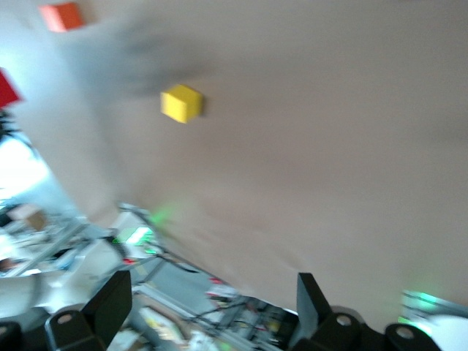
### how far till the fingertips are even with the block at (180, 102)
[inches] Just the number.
14.5

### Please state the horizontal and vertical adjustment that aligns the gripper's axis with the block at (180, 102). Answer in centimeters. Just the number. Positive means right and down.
-8.5, -15.3

